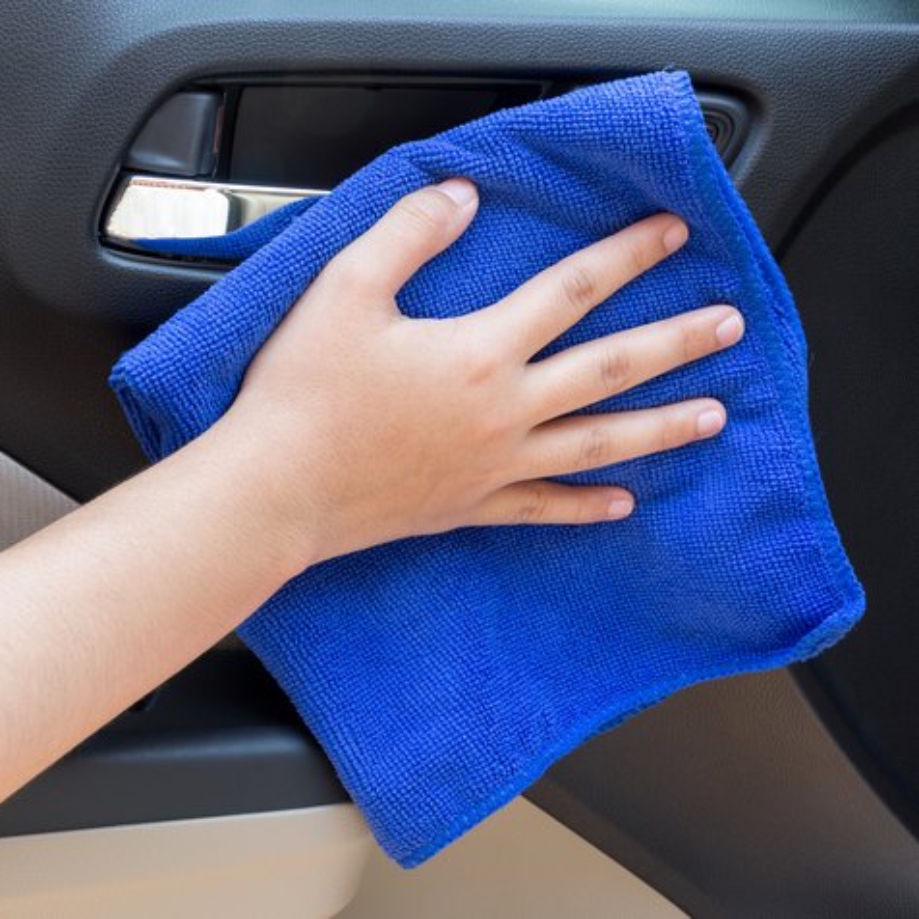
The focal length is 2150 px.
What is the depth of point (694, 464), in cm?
69.9
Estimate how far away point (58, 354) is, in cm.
73.6
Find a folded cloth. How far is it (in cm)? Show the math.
Location: (533, 601)
Opposite edges: (429, 856), (614, 85)
Apparent span = √((614 - 429)² + (856 - 85)²) = 793 px
Real span ≈ 26.0 cm
Distance from the camera = focal length · real span / apparent span = 2150 · 26.0 / 793 = 70.5 cm
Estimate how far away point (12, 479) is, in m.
0.751
